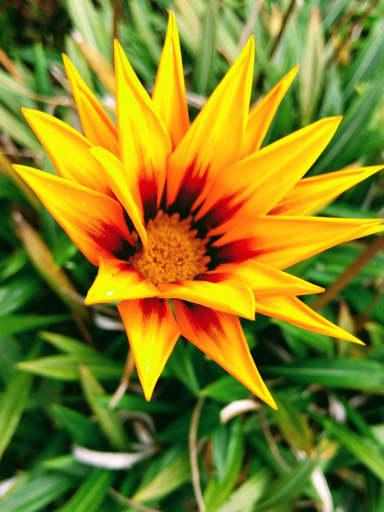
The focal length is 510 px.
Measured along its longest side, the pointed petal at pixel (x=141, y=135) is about 3.1 cm.
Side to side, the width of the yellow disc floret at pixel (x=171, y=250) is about 1.5 cm.
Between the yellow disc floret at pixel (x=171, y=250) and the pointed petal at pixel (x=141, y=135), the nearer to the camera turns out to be the pointed petal.
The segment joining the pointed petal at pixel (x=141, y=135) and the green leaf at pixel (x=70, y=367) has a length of 6.8 cm.
